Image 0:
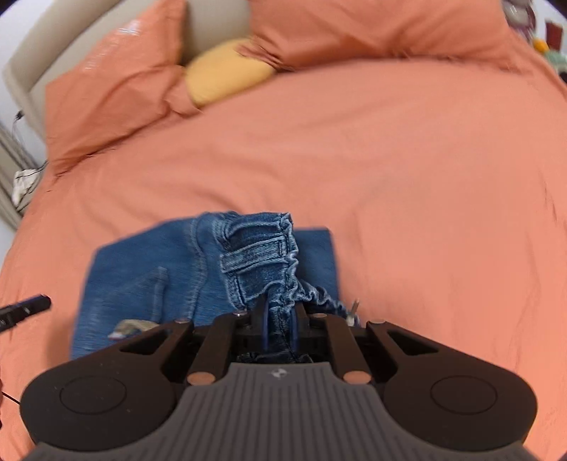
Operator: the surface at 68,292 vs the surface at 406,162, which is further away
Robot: the surface at 68,292
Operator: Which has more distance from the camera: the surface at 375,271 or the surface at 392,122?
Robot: the surface at 392,122
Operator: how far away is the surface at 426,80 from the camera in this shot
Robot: 0.364 m
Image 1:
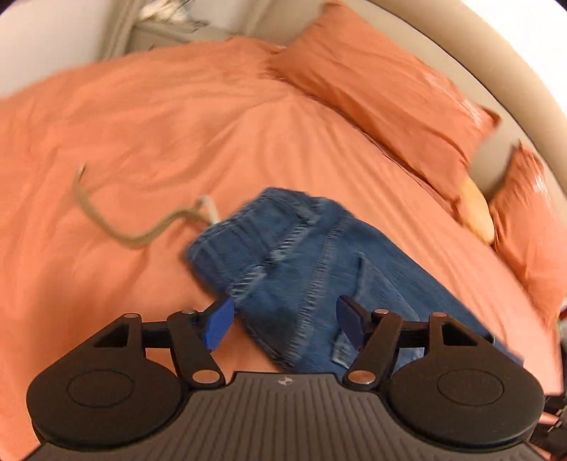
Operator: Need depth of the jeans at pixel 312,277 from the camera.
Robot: 0.232 m
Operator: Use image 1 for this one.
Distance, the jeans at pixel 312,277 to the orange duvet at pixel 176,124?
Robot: 0.265 m
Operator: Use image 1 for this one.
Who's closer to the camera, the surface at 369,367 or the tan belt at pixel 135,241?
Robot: the surface at 369,367
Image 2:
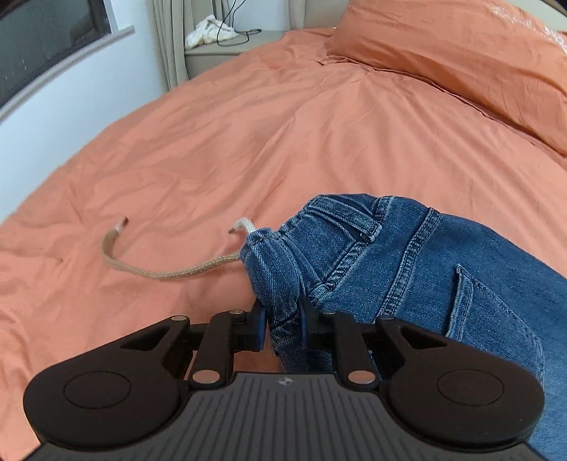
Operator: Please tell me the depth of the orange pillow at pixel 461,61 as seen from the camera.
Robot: 0.356 m
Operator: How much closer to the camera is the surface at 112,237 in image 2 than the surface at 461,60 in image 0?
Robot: 0.146 m
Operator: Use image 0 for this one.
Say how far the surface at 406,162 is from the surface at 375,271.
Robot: 0.145 m
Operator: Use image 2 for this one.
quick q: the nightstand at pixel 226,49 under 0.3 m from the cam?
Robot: no
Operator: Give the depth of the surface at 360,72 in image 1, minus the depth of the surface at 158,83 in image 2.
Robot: -0.449 m
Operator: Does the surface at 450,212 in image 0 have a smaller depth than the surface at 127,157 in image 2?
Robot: yes
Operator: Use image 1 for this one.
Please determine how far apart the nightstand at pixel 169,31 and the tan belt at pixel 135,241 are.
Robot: 0.949 m
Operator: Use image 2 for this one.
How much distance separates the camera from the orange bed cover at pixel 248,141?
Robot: 0.313 m
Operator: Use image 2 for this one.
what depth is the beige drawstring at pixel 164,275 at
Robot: 0.209 m
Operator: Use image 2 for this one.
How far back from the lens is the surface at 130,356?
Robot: 0.061 m
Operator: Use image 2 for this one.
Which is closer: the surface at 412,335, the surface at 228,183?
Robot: the surface at 412,335
